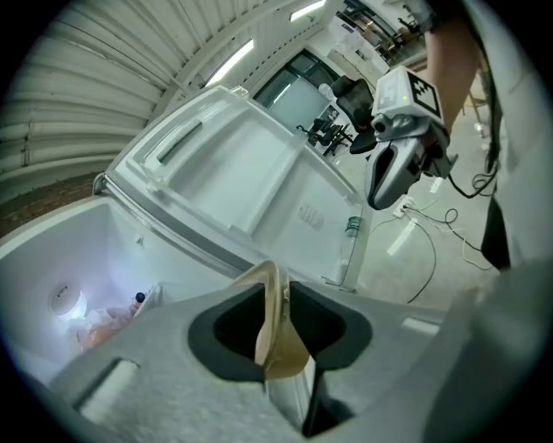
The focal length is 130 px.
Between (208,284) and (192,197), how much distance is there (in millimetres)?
230

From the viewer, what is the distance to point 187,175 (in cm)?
26.9

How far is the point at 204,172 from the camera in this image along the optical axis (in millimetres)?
291

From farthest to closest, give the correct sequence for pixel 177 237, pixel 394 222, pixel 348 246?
pixel 394 222 > pixel 348 246 > pixel 177 237

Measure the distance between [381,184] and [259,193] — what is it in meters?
0.274

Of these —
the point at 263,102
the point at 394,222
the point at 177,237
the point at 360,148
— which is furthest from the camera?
the point at 263,102

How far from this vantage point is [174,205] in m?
0.242

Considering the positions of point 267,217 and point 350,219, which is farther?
point 350,219

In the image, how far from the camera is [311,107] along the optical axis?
2.805m

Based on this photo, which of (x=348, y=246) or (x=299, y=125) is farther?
(x=299, y=125)

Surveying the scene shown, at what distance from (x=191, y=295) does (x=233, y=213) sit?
280 millimetres

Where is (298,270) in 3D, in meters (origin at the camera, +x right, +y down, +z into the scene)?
(0.063, 0.141, 0.360)

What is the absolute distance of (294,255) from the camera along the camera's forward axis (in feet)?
1.213

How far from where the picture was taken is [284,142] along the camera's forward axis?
0.402 m

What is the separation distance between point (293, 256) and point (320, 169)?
322 mm

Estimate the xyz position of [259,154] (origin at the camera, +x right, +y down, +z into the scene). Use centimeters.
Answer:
(-5.1, -19.8, 36.2)

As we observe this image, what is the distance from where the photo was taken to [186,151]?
0.251 metres

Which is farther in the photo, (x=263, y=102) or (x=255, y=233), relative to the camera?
(x=263, y=102)

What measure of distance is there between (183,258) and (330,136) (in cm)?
350.9

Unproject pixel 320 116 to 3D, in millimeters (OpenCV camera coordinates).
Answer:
(1197, -2880, 2907)

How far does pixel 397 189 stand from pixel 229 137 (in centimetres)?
39.9

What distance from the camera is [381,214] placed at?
1.063 m

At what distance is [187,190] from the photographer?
269 millimetres
